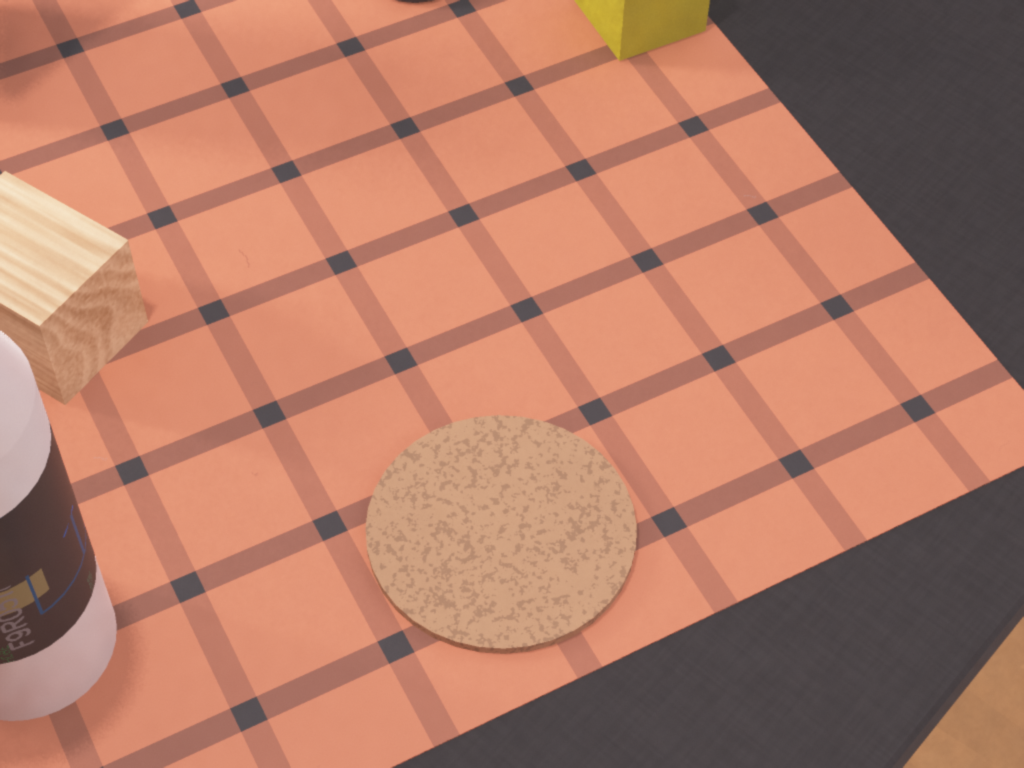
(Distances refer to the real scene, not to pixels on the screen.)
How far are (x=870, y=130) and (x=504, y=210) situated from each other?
0.521 ft

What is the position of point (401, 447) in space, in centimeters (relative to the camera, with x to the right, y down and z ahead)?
(-4.0, 2.3, 65.4)

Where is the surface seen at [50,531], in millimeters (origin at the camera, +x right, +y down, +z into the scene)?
(-134, 43, 527)

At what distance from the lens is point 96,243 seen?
646 millimetres

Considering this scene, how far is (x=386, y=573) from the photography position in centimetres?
61.9

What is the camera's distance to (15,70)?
76.3 centimetres

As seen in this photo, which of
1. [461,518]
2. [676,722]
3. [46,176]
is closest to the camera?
[676,722]

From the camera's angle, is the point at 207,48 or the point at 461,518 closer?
the point at 461,518

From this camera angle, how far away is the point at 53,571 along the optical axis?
53.8 cm

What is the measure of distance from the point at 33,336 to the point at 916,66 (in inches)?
15.22

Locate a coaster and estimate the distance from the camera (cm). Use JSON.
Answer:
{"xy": [501, 534], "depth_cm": 62.9}

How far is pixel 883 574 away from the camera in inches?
24.70

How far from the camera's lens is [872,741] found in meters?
0.591

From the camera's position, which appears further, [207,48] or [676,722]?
[207,48]

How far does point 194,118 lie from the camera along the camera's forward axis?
29.45 inches

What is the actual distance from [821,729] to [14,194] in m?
0.343

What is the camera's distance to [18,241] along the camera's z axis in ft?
2.119
